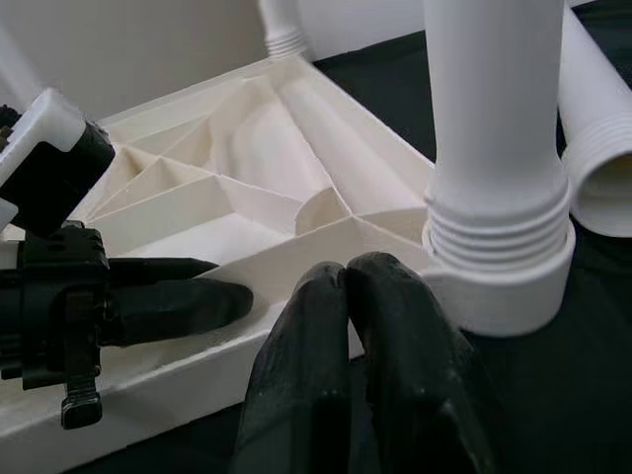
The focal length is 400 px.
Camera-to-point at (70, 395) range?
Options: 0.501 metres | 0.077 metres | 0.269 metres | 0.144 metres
0.144 metres

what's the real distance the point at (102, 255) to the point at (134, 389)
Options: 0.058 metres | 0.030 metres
0.058 metres

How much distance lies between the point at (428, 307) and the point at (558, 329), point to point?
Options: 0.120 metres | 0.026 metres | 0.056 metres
0.120 metres

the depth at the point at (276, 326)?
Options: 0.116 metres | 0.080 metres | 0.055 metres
0.080 metres

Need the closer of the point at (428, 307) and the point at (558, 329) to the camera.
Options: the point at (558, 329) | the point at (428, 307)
the point at (428, 307)

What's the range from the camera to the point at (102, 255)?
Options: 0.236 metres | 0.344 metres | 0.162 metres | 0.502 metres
0.162 metres

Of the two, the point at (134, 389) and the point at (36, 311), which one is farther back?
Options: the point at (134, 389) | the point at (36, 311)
the point at (134, 389)

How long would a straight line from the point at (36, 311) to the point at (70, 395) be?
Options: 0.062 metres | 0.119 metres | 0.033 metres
0.033 metres

